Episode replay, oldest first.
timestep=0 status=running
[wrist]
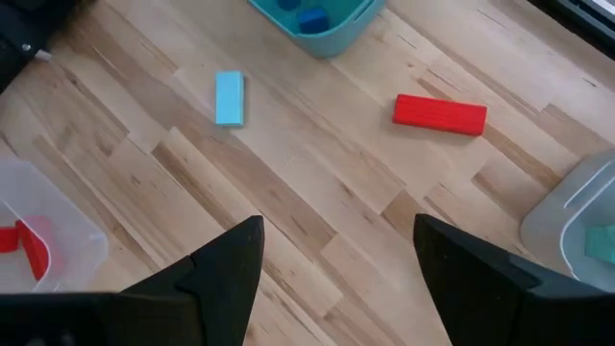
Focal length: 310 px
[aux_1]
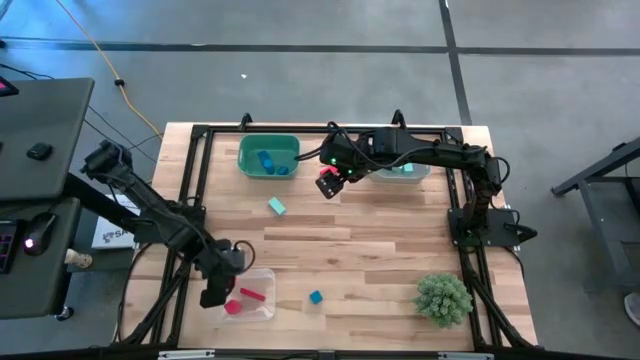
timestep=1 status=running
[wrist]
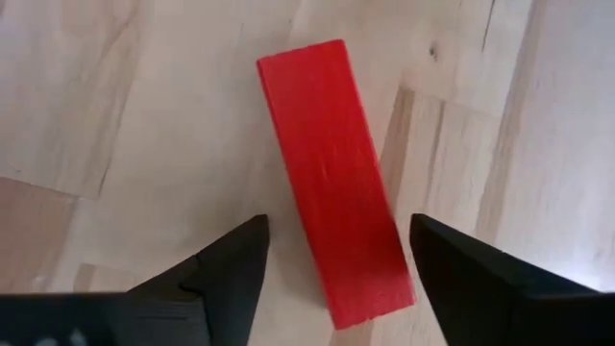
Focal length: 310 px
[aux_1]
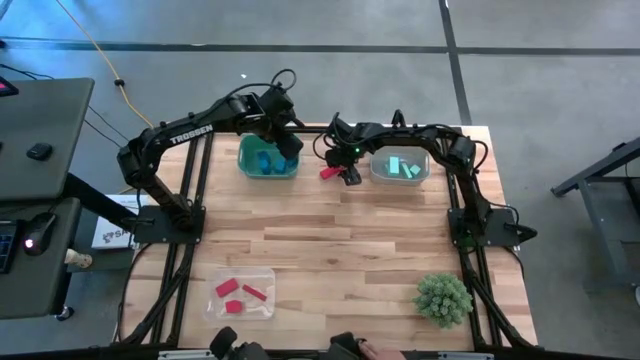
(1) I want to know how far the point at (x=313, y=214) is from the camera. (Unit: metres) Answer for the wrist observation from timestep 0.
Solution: 0.347
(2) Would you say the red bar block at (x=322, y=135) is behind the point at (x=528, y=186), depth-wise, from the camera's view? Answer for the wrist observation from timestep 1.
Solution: No.
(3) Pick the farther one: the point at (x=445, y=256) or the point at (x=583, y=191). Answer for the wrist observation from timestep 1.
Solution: point at (x=583, y=191)
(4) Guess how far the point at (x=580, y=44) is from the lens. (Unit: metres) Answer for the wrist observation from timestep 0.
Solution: 0.319
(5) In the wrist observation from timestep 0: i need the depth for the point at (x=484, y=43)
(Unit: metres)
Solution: 0.333
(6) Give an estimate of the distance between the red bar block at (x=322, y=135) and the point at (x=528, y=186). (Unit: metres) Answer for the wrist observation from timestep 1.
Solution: 0.090
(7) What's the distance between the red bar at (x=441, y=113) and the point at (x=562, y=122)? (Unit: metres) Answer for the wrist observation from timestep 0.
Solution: 0.124
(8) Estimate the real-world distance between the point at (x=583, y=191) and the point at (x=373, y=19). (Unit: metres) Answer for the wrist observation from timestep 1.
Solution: 0.112
